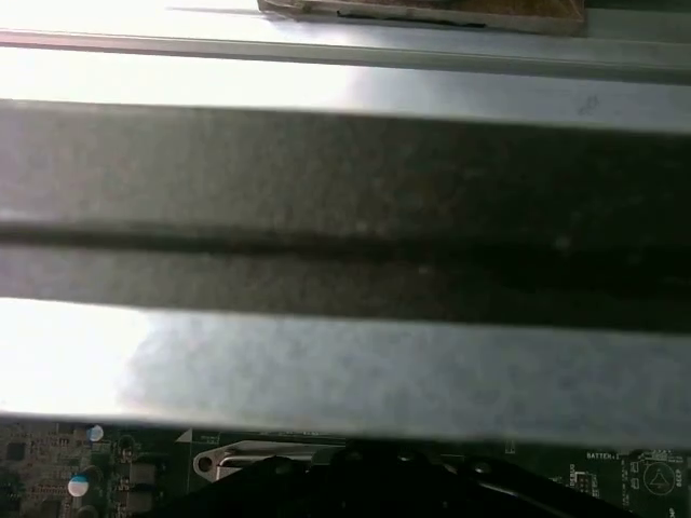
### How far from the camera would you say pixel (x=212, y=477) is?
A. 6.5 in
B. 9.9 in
A

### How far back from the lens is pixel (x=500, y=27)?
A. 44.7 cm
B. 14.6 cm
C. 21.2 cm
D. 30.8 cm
C

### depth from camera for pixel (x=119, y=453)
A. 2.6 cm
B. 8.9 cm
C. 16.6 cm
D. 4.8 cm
C

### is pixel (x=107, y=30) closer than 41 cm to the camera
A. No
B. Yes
B

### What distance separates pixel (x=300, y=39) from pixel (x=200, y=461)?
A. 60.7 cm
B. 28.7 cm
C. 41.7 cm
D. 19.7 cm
D

